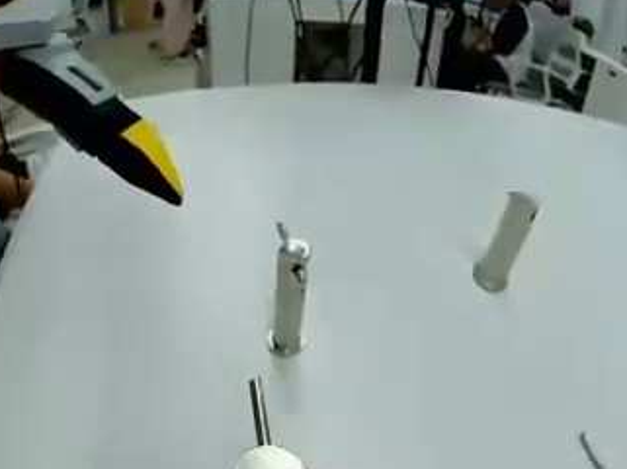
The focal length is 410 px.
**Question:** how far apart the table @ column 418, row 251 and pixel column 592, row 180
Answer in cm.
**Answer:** Somewhere around 33.5 centimeters.

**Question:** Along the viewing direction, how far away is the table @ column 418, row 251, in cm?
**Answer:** Approximately 27.8 centimeters.

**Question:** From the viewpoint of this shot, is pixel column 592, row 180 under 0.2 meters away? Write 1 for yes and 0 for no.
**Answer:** 0

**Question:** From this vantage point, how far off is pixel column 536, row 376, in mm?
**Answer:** Roughly 204 millimeters from the viewpoint.

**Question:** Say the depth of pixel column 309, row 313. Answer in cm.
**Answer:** Pixel column 309, row 313 sits about 22.5 centimeters away.

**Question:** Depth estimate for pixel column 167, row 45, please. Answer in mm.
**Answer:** 3319 millimeters.

